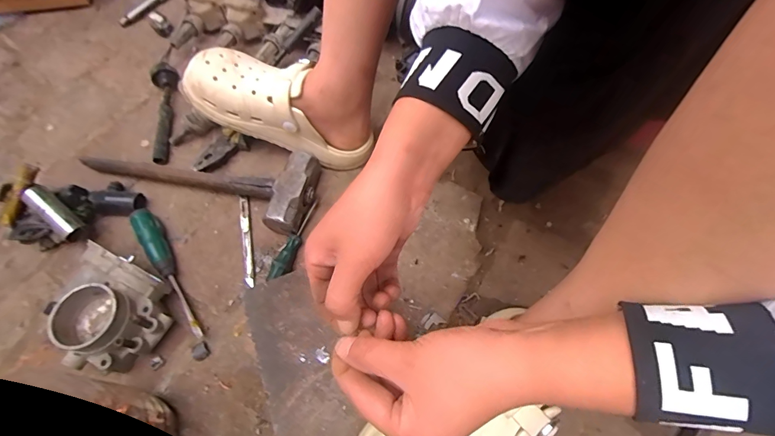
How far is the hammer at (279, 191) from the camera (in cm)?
53.1
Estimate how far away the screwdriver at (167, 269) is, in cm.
46.8
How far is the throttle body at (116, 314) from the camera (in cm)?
42.1
